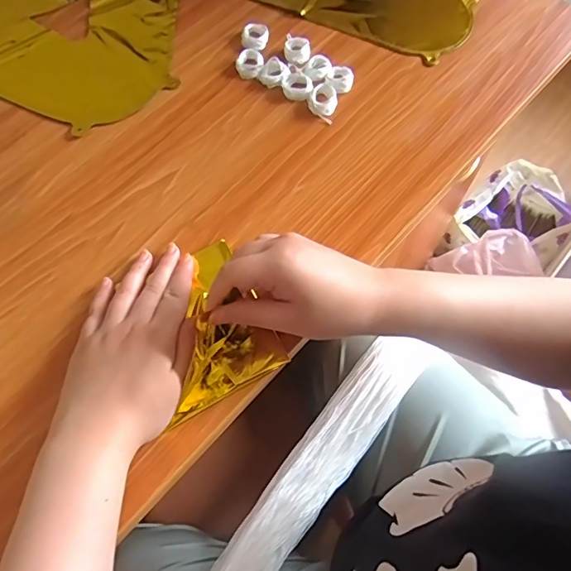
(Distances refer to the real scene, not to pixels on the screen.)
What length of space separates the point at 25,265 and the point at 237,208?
18.9 centimetres

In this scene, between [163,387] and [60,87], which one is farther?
[60,87]

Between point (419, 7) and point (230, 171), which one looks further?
point (419, 7)

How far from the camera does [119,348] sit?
0.352 meters

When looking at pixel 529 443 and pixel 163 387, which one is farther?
pixel 529 443

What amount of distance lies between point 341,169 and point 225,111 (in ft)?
0.442

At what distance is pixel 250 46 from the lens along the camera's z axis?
513mm

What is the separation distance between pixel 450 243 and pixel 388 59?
2.216ft

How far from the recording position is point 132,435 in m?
0.319

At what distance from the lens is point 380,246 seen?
1.370ft

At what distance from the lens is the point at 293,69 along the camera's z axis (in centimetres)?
49.3

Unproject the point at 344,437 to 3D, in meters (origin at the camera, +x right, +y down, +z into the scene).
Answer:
(0.066, 0.170, 0.536)

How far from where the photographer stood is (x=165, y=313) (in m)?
0.374

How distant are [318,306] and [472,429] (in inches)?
11.84

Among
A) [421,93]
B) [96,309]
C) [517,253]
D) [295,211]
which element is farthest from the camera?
[517,253]

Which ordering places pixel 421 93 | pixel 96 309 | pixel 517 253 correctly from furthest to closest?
1. pixel 517 253
2. pixel 421 93
3. pixel 96 309

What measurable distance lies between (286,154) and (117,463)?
30.4 centimetres

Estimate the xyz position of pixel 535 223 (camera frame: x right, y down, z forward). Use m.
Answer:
(0.602, -0.148, 1.153)

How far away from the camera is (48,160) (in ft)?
1.494

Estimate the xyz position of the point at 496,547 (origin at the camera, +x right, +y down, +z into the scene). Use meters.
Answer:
(0.115, 0.143, 0.261)

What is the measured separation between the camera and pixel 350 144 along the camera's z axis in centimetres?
46.7

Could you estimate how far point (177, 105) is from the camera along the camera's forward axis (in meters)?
0.489

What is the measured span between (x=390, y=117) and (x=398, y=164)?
59 mm
